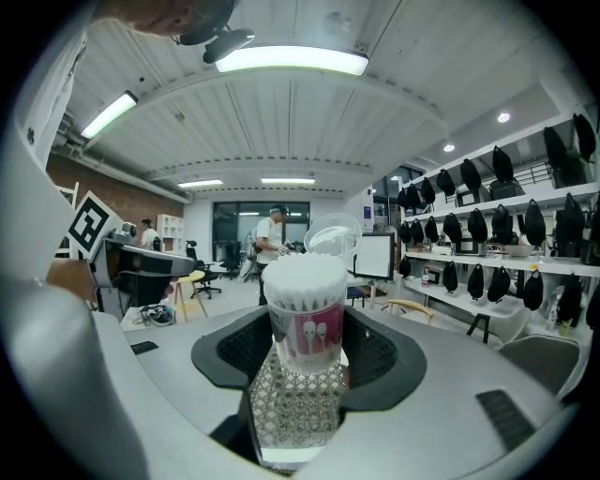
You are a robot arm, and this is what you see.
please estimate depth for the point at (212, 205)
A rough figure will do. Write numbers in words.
four hundred thirty-three centimetres

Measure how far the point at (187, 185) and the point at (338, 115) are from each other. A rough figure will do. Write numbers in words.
three hundred fifty-seven centimetres

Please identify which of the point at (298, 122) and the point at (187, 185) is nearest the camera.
the point at (298, 122)

